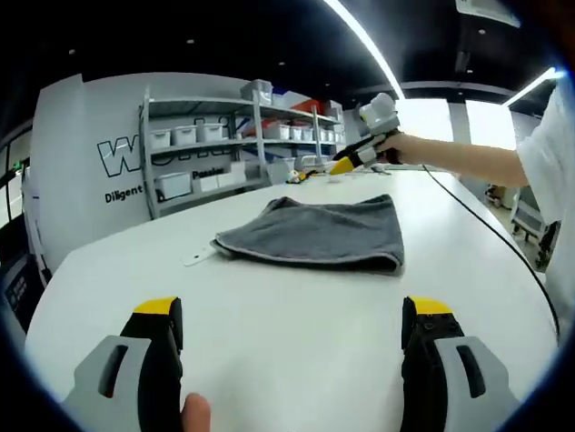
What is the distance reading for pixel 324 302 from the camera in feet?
0.646

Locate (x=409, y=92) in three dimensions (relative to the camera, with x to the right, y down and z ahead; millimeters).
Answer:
(3682, -3777, 4092)

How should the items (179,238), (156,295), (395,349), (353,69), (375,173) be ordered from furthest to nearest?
(353,69) > (375,173) > (179,238) > (156,295) > (395,349)

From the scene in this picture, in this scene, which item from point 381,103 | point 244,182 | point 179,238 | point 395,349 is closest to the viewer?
point 395,349

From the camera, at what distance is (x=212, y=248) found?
374mm

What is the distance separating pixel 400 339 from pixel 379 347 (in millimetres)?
22

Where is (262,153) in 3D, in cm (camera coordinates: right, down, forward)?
(-34.5, -84.4, 249.6)

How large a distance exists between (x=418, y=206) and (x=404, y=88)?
551.7 centimetres

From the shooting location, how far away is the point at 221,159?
2.755 metres

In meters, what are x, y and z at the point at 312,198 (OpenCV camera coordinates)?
(0.095, -0.067, 0.746)

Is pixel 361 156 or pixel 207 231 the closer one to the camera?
pixel 361 156

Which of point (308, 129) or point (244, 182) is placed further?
point (308, 129)

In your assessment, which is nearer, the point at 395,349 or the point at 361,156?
the point at 395,349

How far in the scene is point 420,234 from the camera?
0.314 metres

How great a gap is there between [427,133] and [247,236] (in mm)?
6518

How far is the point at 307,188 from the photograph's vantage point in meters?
1.007

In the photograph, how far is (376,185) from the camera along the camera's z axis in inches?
35.70

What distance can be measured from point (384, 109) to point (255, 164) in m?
2.737

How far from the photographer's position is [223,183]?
7.476 ft

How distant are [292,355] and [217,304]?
11.7 cm

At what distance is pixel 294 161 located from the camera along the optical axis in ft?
10.657

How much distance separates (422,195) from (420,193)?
33 mm

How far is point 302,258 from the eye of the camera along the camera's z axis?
27.4cm
